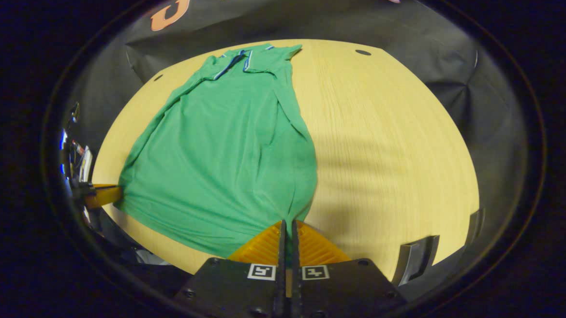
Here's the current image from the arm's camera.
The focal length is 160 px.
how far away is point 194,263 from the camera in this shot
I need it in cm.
Roughly 13.0cm from the viewpoint.

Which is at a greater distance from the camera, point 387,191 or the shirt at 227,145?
Probably the shirt at 227,145.

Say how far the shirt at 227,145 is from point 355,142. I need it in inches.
Close to 6.5in.

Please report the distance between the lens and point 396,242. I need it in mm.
Estimated at 118mm.

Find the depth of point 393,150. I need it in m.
Roughly 0.176m.

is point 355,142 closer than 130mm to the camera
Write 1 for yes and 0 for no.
0

